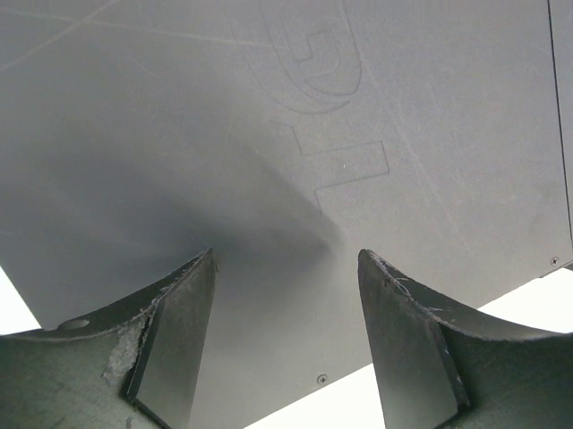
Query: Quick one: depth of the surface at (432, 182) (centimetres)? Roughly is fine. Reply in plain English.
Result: It's 16 cm away.
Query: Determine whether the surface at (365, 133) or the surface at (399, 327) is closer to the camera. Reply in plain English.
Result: The surface at (399, 327) is closest.
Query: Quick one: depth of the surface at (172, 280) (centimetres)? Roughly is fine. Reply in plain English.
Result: The camera is 11 cm from the surface at (172, 280).
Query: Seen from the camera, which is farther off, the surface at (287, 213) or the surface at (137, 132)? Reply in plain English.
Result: The surface at (287, 213) is deeper.
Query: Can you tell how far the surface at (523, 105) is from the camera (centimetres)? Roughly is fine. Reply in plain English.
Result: 16 cm, roughly.
